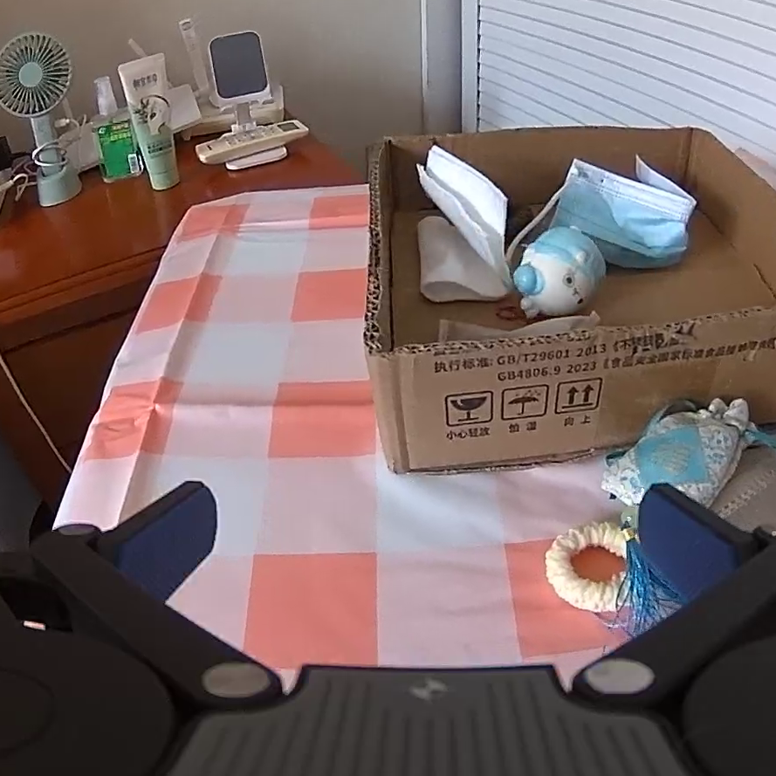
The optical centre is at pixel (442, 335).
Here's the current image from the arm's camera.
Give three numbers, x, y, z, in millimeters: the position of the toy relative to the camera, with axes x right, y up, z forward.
(69, 29, 344)
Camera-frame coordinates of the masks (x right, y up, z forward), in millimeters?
(125, 75, 408)
